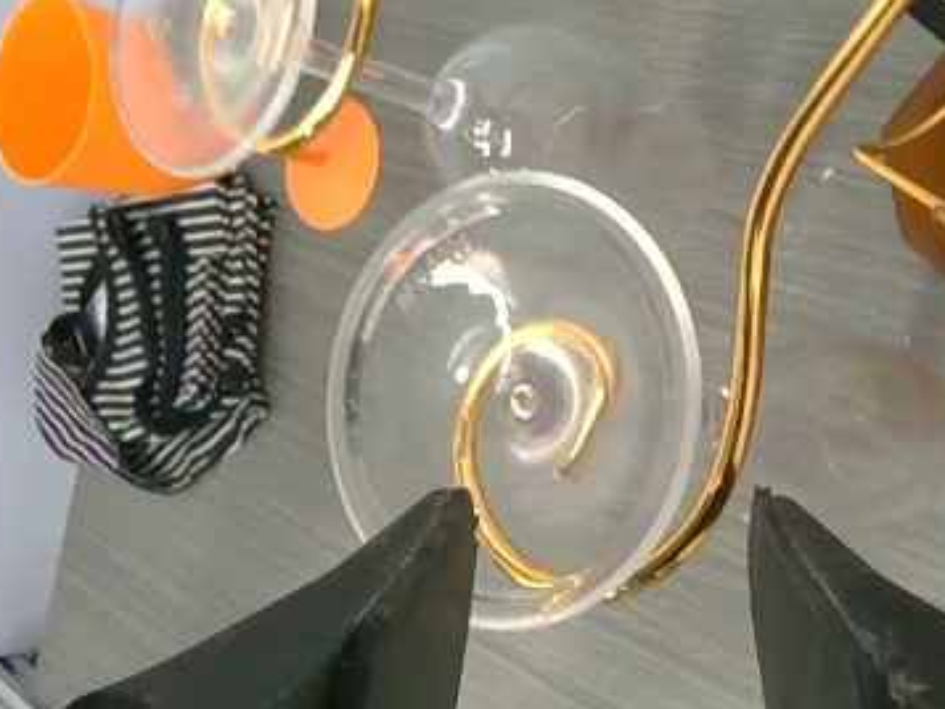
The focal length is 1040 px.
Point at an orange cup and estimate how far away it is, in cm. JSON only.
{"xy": [59, 133], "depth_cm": 46.8}
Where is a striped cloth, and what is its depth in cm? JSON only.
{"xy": [146, 392], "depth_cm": 64.0}
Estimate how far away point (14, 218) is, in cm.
68.4
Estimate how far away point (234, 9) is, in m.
0.223
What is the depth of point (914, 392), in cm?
40.7
